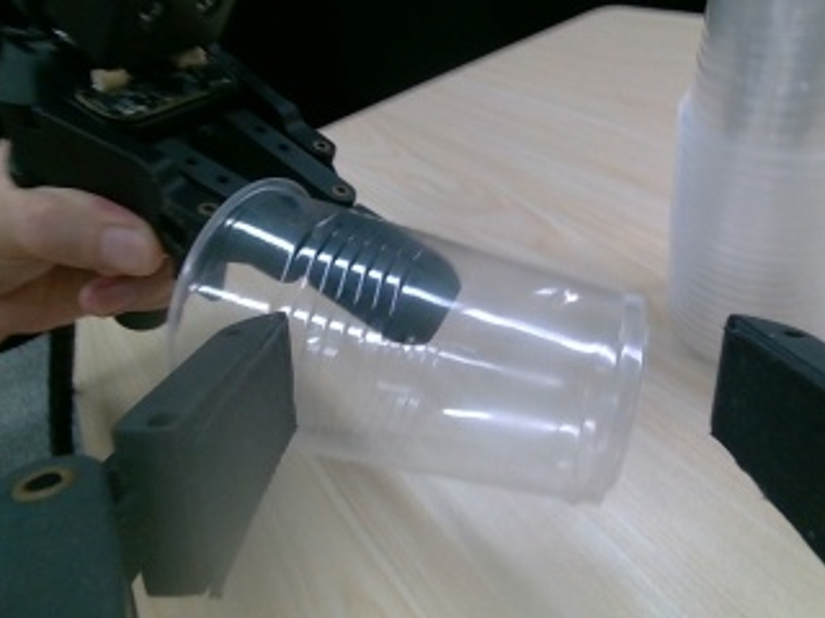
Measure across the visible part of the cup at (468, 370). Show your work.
True span ≈ 10.3 cm
Endpoints: (182, 278), (630, 423)
Span in pixels = √((630 − 182)² + (423 − 278)²) = 471 px
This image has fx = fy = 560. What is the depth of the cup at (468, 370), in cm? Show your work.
Depth = focal length × true span ÷ span in pixels = 560 × 10.3 ÷ 471 = 12.2 cm
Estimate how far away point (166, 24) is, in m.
0.152
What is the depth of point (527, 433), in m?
0.122
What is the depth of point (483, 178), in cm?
37.5
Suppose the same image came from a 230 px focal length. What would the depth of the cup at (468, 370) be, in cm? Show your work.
Depth = focal length × true span ÷ span in pixels = 230 × 10.3 ÷ 471 = 5.0 cm
